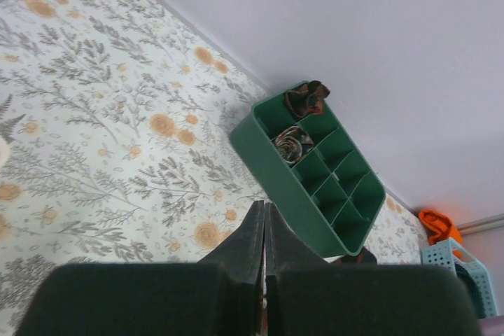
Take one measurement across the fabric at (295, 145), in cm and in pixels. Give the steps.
Real size ≈ 5.8 cm
Edges: (284, 130), (303, 156)
Size in the image = sqrt((303 - 284)^2 + (156 - 130)^2) = 32 px
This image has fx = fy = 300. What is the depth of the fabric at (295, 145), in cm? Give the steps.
Depth = focal length * real size / size in the image = 300 * 5.8 / 32 = 54.4 cm
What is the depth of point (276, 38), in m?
0.601
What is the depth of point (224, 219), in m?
0.464
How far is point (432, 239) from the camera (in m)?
0.878
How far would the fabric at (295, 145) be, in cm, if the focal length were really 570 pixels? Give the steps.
Depth = focal length * real size / size in the image = 570 * 5.8 / 32 = 103.3 cm
